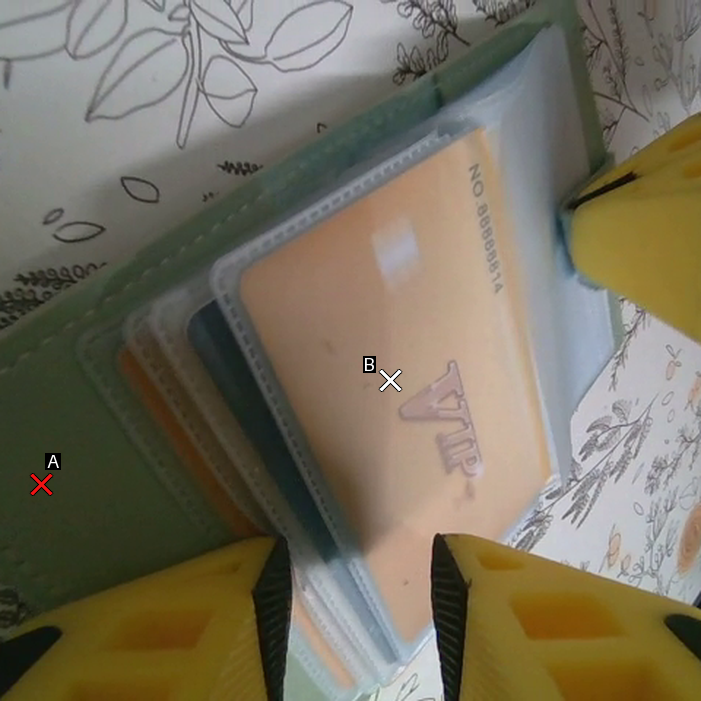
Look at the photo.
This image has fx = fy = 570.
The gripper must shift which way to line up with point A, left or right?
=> To center on point A, the arm must translate left.
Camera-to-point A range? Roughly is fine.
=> The estimated depth of point A from the camera is 3in.
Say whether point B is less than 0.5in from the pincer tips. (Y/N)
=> N
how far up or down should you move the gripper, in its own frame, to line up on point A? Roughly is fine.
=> In tool coordinates, the vertical delta from the gripper's pointing axis to point A is 1in up.
